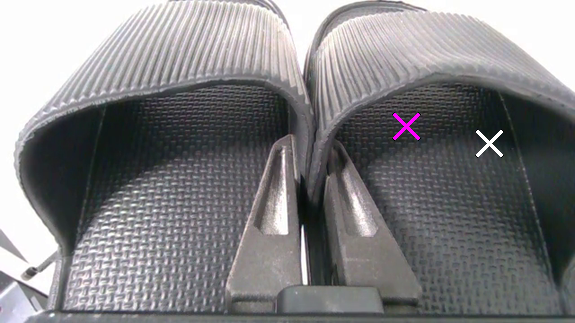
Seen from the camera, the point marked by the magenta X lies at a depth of 5 inches.
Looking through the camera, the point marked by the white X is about 5 inches away.
